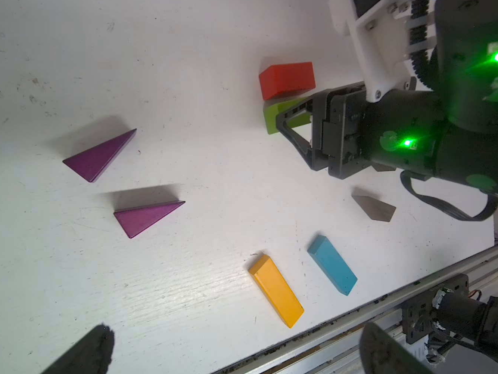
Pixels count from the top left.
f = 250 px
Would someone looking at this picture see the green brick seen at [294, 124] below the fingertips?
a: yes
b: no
b

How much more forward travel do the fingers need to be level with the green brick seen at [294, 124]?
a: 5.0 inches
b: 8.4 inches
b

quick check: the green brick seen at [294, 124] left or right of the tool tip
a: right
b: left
a

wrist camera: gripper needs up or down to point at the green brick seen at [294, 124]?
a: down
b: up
b

